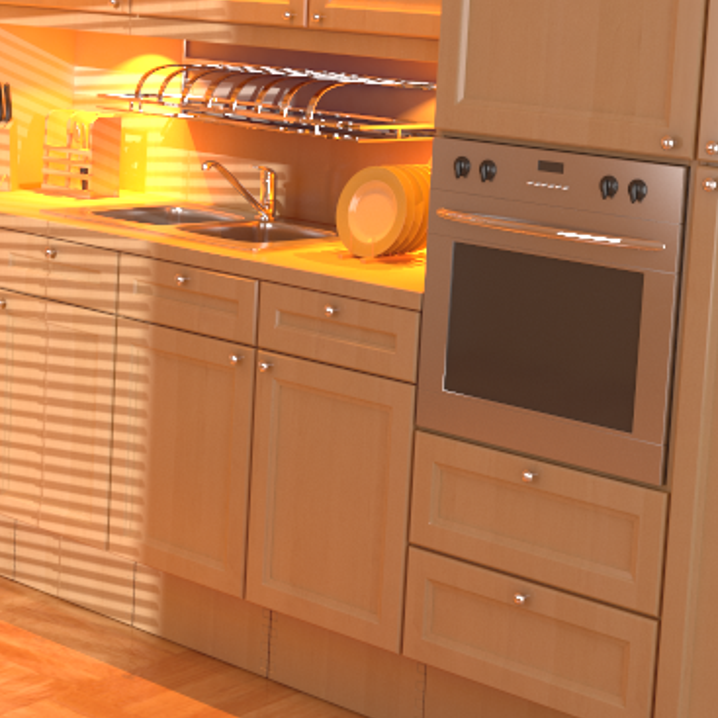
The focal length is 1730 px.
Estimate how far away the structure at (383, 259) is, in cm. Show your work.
Edges: (344, 261), (426, 255)
True size ≈ 18.3 cm
Size in the image = √((426 − 344)² + (261 − 255)²) = 82 px
Depth = focal length × true size / size in the image = 1730 × 18.3 / 82 = 386.1 cm
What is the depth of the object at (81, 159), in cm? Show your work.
Edges: (81, 111), (81, 197)
True size ≈ 23.4 cm
Size in the image = 197 − 111 = 86 px
Depth = focal length × true size / size in the image = 1730 × 23.4 / 86 = 470.7 cm
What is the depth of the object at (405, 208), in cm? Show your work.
Edges: (406, 166), (399, 253)
True size ≈ 19.5 cm
Size in the image = √((406 − 399)² + (253 − 166)²) = 87 px
Depth = focal length × true size / size in the image = 1730 × 19.5 / 87 = 387.8 cm
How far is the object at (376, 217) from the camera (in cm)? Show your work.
Edges: (372, 166), (372, 257)
True size ≈ 20.1 cm
Size in the image = 257 − 166 = 91 px
Depth = focal length × true size / size in the image = 1730 × 20.1 / 91 = 382.1 cm
